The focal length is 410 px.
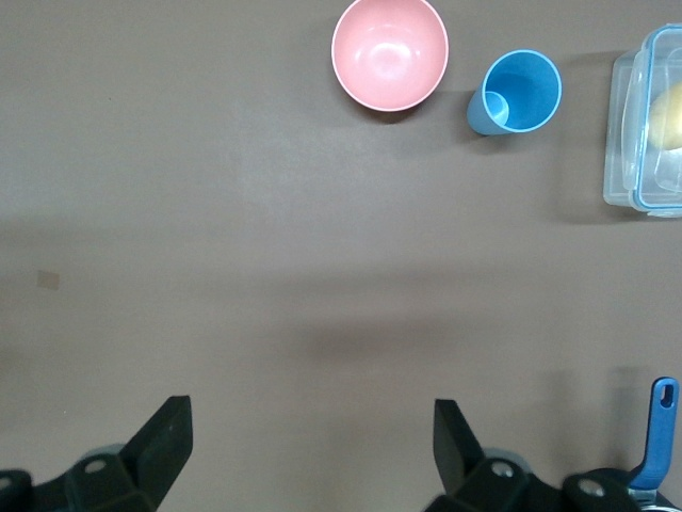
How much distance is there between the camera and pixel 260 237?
0.558m

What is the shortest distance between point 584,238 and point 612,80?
20.6 centimetres

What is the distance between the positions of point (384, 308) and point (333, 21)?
38.0 cm

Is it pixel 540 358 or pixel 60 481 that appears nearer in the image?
pixel 60 481

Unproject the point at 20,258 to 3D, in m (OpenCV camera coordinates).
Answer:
(-0.446, 0.001, 0.564)

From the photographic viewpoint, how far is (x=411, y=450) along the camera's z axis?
1.952 ft

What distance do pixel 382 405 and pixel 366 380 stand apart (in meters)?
0.045

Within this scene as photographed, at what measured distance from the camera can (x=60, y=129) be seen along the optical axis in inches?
21.33

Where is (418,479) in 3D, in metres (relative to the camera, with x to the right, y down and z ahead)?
(0.109, 0.325, 0.601)

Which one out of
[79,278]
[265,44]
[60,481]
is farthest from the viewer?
[79,278]

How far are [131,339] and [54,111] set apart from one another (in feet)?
1.055

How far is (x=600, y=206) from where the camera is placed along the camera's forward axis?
0.549 meters

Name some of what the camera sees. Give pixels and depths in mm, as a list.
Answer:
- table (309, 426): 591 mm

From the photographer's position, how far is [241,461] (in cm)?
59.9

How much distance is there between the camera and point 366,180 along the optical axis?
547 mm

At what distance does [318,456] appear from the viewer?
59.7 cm

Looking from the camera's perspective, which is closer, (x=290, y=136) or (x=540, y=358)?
(x=290, y=136)

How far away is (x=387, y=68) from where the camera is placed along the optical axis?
518 mm
